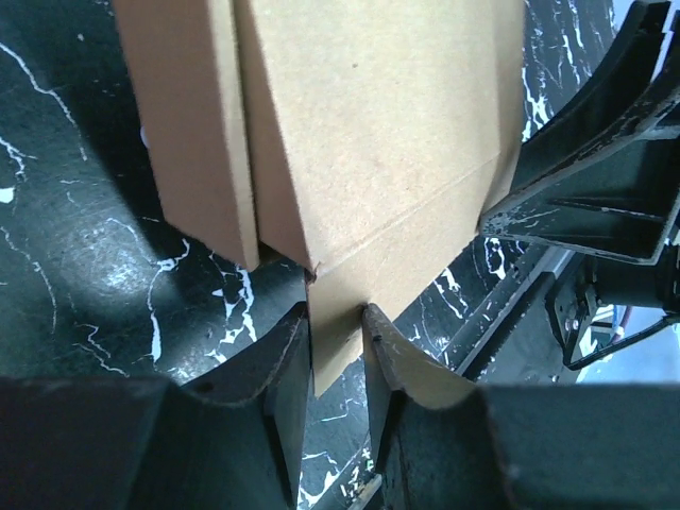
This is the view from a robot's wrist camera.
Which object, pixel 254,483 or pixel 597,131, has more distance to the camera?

pixel 597,131

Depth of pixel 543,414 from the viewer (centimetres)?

about 3.2 cm

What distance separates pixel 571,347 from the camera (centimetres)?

about 38.7 cm

